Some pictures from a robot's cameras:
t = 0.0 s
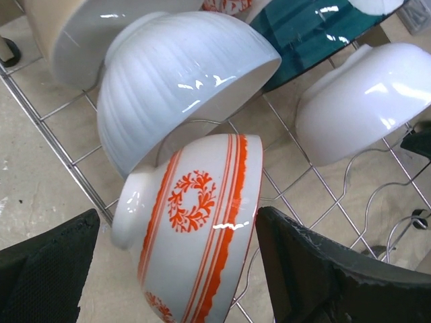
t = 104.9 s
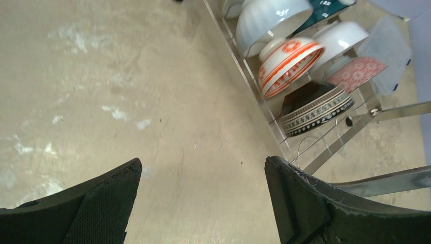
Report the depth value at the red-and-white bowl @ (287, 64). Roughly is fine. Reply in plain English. Looks like 295 mm.
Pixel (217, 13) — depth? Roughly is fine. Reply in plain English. The depth is 398 mm.
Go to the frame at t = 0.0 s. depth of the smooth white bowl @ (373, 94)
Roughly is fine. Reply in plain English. I'd say 183 mm.
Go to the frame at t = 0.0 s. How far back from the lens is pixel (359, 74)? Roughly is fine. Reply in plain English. Approximately 190 mm.
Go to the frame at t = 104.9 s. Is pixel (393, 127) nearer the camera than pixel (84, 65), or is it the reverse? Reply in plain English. Pixel (84, 65), it seems.
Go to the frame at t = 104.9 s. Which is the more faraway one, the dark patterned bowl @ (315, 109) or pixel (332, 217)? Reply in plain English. Farther: the dark patterned bowl @ (315, 109)
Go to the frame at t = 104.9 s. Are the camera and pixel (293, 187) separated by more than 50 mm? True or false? true
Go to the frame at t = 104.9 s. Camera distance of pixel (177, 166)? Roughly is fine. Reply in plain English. Pixel (177, 166) sits about 333 mm away.
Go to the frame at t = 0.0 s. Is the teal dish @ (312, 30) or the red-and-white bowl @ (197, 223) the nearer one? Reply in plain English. The red-and-white bowl is nearer.
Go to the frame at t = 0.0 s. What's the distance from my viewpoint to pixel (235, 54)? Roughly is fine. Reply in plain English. Depth: 133 mm.
